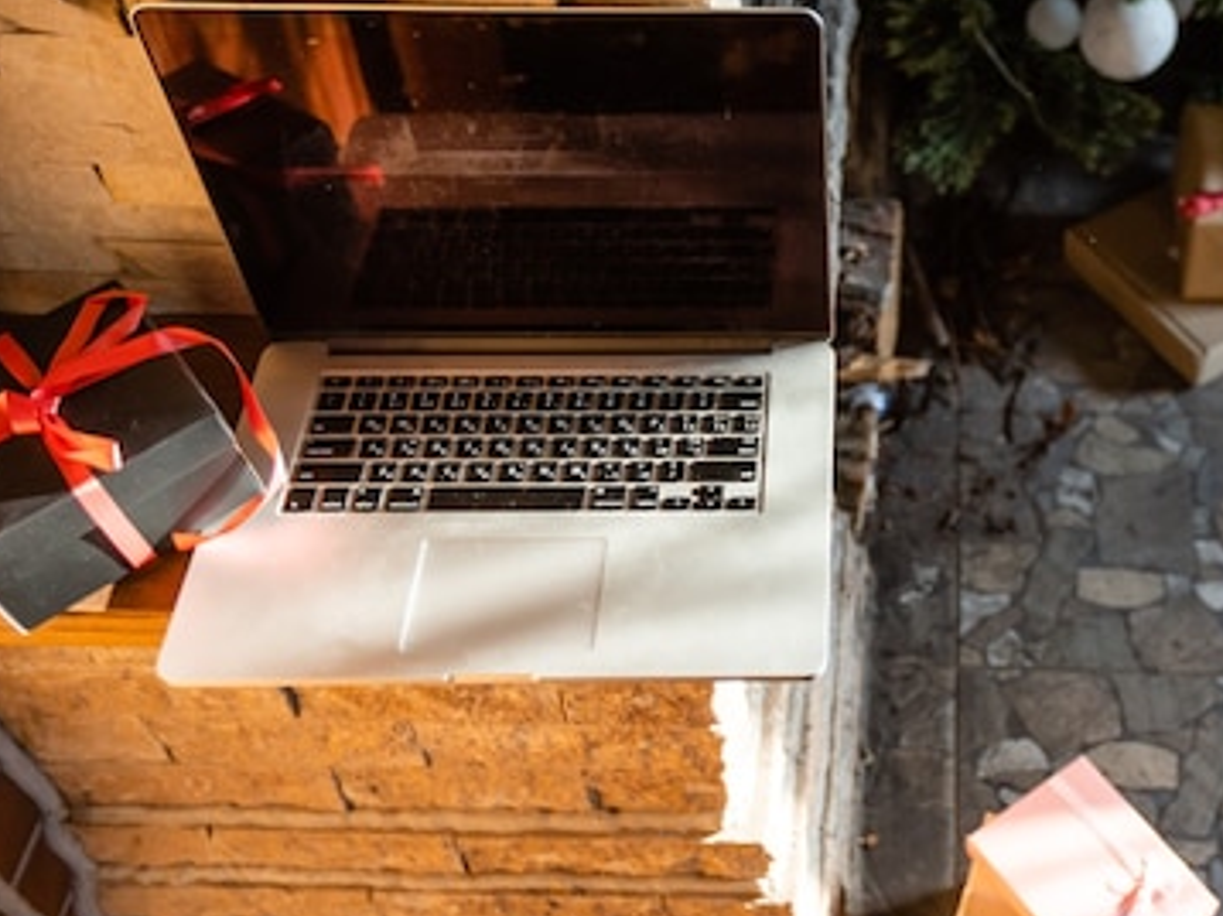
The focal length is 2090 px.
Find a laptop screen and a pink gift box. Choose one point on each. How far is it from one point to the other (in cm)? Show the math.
Laptop screen: at (510, 169), depth ≈ 120.0 cm
Pink gift box: at (1094, 876), depth ≈ 149.5 cm
Difference across the image ≈ 58.7 cm
Depth difference = 149.5 − 120.0 = 29.5 cm
Total distance = √(difference across the image² + depth difference²) = √(58.7² + 29.5²) = 65.7 cm
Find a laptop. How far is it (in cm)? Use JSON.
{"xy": [517, 340], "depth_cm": 127.9}
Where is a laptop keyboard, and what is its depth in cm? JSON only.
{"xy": [531, 446], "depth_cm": 123.6}
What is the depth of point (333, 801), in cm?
139.0
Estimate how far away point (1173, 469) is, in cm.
200.4
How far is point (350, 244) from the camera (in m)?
1.231
